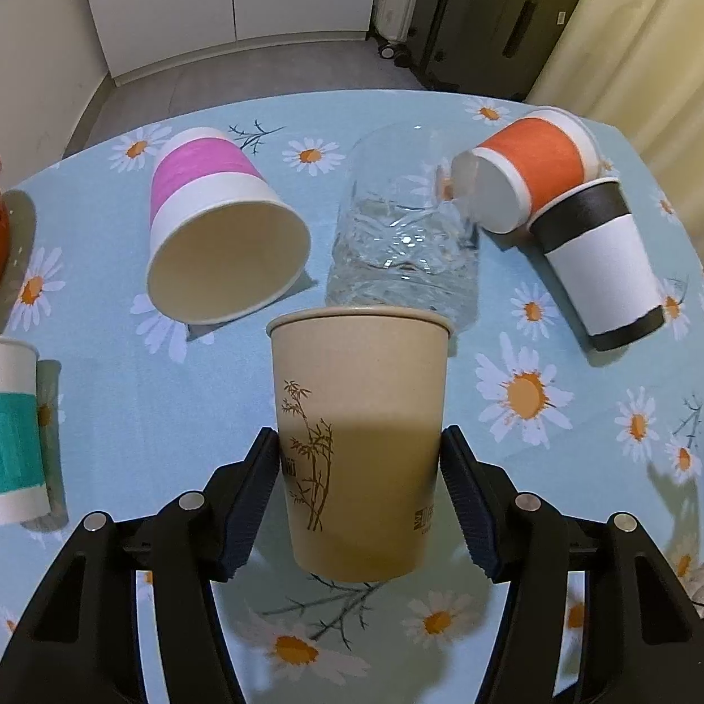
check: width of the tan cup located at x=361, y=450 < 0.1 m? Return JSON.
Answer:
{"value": true}
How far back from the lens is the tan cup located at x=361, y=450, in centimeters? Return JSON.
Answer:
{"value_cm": 9.7}
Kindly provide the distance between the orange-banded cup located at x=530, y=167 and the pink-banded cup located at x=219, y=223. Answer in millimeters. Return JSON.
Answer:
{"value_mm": 165}
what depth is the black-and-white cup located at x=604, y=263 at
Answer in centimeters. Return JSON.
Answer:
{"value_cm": 15.6}
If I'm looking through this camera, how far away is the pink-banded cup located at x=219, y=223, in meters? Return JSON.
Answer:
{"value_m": 0.116}
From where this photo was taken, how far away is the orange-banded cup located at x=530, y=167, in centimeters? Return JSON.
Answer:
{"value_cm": 16.2}
